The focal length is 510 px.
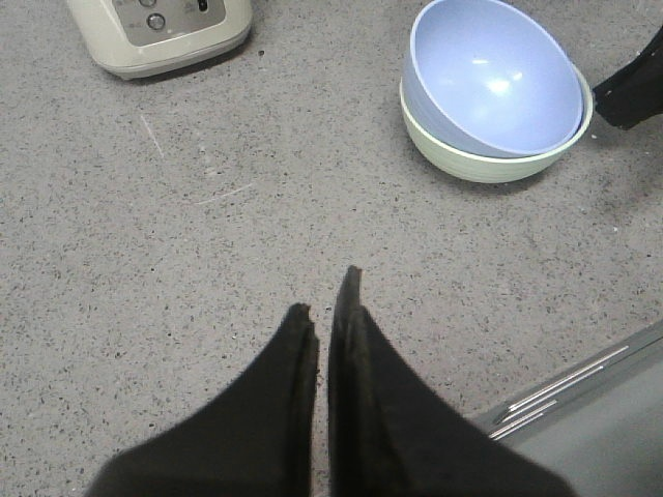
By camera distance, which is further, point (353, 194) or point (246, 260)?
point (353, 194)

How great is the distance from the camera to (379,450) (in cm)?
7.0

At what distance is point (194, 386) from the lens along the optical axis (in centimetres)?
31.3

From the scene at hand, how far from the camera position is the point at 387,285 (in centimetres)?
34.5

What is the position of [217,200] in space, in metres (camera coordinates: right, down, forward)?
(-0.088, -0.019, 0.389)

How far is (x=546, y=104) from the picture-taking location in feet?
1.254

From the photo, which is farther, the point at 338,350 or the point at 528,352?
the point at 528,352

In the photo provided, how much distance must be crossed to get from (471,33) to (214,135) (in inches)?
8.64

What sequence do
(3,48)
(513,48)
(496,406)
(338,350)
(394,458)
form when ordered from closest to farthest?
1. (394,458)
2. (338,350)
3. (496,406)
4. (513,48)
5. (3,48)

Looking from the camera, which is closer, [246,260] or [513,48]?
[246,260]

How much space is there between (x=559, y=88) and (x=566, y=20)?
0.161 meters

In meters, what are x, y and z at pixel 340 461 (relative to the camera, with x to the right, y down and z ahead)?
(0.001, 0.042, 0.090)

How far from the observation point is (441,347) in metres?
0.319

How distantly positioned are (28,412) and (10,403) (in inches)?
0.56

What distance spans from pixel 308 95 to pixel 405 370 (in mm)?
388

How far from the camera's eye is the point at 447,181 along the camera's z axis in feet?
1.282

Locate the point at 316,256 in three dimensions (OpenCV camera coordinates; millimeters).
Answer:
(-11, 22, 359)

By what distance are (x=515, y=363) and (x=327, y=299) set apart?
0.123 metres

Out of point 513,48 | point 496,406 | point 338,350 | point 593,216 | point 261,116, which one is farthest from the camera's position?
point 261,116

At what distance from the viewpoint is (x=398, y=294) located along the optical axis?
0.341 meters

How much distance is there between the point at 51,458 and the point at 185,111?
0.917 feet

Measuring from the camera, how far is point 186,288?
0.350 meters

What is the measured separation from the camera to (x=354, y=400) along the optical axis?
0.282 feet
